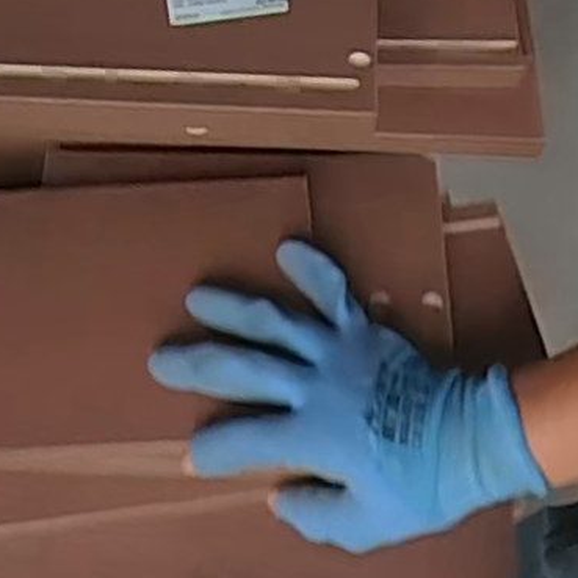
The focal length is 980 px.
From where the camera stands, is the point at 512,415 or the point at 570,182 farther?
the point at 570,182

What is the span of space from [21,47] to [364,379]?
9.47 inches

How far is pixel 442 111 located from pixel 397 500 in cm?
23.1

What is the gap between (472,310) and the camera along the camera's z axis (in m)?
0.60

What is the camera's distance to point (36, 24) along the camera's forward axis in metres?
0.48

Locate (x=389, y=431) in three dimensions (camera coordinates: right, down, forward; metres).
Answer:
(0.048, 0.069, 0.488)

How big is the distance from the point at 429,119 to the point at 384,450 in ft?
0.68

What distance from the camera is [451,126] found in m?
0.59

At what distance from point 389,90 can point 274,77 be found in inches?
5.05

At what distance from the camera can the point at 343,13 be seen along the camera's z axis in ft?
1.57

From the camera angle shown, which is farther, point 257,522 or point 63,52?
point 257,522

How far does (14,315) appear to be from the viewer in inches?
22.27

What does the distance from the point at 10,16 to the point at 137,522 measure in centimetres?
27.6

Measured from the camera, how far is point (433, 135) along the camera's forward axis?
1.934 feet

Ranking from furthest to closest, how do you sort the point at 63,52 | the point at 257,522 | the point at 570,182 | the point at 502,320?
the point at 570,182
the point at 502,320
the point at 257,522
the point at 63,52

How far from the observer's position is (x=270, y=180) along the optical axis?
0.59 m

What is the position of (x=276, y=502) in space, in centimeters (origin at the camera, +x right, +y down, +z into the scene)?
(-0.7, 11.3, 53.0)

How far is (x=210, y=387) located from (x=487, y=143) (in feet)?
0.75

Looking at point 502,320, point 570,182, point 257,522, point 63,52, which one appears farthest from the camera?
point 570,182

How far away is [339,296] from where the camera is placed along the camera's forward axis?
0.54 m

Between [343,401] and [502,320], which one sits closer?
[343,401]

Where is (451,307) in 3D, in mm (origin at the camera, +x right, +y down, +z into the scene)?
(96, 11, 586)

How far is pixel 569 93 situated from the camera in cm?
172.4
